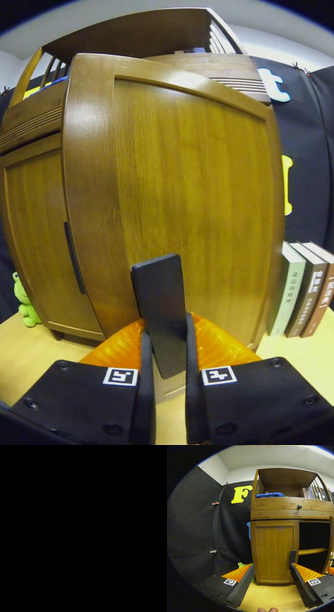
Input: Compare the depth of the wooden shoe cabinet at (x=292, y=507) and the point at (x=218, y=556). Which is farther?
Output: point at (x=218, y=556)
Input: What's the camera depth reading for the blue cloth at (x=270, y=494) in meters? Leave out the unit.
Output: 0.428
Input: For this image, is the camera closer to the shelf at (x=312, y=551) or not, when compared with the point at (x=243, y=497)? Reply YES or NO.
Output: YES
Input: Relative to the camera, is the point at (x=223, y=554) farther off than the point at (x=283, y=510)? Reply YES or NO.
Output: YES
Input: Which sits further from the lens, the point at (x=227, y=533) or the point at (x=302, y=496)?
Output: point at (x=227, y=533)
